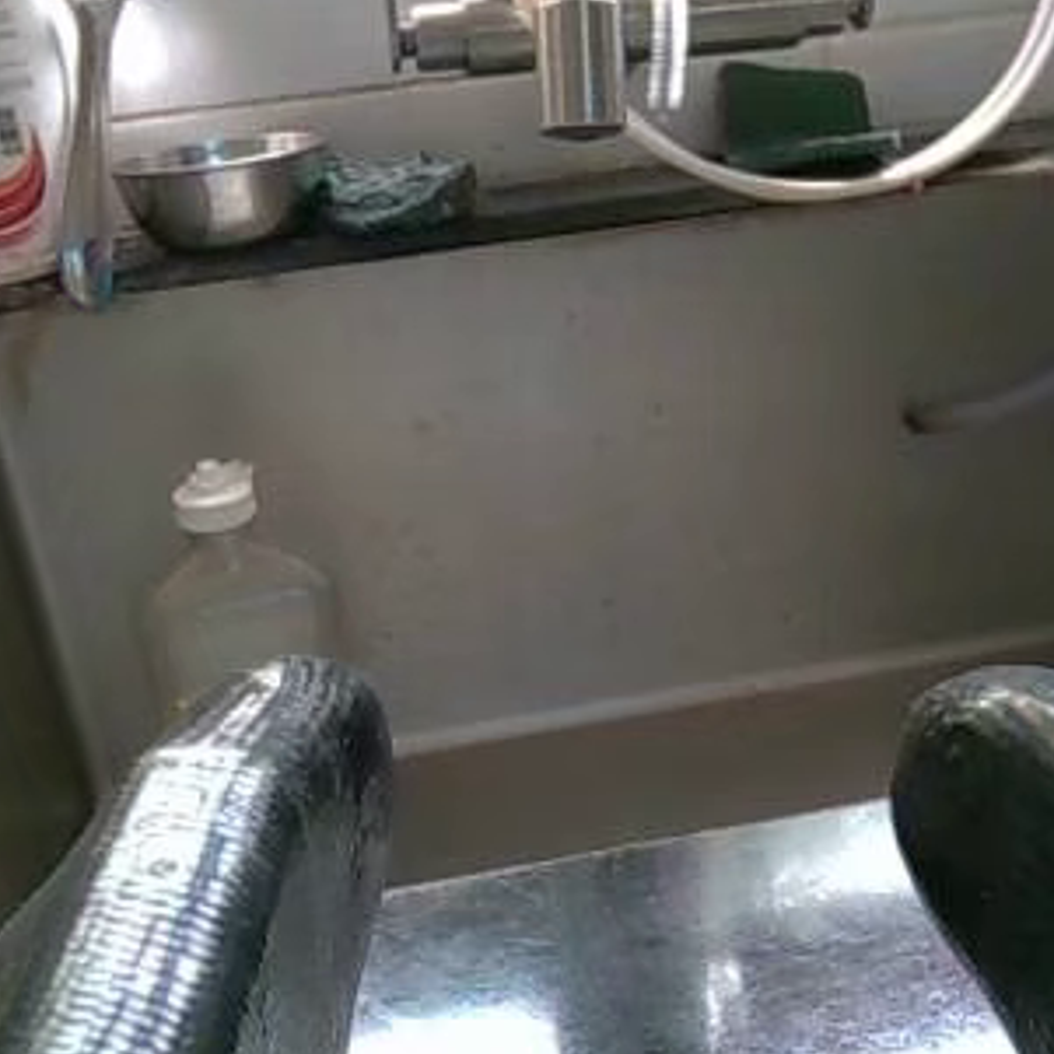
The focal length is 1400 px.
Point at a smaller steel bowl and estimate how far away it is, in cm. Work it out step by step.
Location: (236, 190)
Edge pixels: (127, 206), (321, 181)
Apparent size = √((321 - 127)² + (206 - 181)²) = 196 px
True size ≈ 7.4 cm
Depth = focal length × true size / apparent size = 1400 × 7.4 / 196 = 52.9 cm
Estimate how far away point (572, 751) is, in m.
0.628
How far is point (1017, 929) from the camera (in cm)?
8.9
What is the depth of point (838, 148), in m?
0.558
